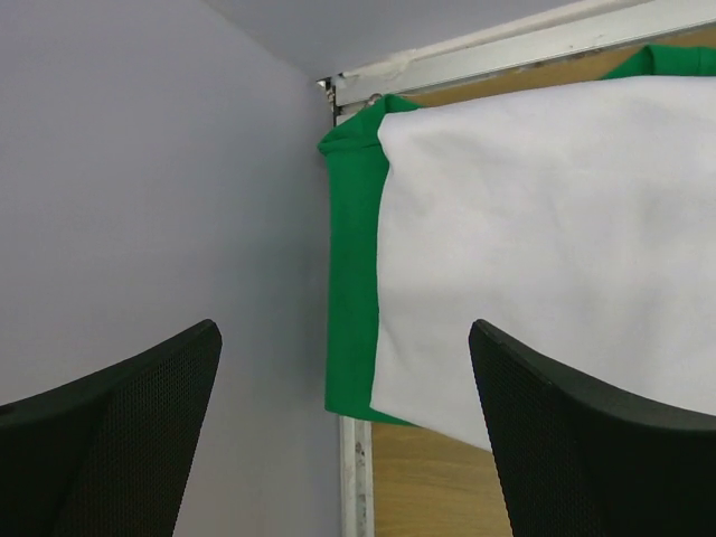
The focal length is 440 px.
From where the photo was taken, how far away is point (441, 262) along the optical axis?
0.251 metres

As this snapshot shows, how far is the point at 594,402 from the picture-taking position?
3.05 inches

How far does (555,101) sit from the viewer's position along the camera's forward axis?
0.690ft

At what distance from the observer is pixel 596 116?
20.6 cm

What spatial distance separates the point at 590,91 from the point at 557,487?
0.624 ft

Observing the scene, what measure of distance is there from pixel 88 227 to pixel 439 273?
0.179 metres

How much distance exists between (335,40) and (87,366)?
0.832 ft

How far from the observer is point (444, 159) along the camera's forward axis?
0.780 ft

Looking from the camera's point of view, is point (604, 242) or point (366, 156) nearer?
point (604, 242)

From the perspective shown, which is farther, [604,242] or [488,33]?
[488,33]

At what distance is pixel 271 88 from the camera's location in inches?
12.53

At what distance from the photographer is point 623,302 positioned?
0.212 m

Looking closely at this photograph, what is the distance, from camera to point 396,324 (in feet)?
0.885

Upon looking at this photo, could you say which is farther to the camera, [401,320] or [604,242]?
[401,320]

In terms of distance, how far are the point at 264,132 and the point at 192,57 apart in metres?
0.068

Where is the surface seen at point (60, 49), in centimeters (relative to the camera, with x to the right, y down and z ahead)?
(-13.2, -9.9, 19.1)

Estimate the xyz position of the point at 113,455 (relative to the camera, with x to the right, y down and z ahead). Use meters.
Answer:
(-0.049, 0.036, 0.085)
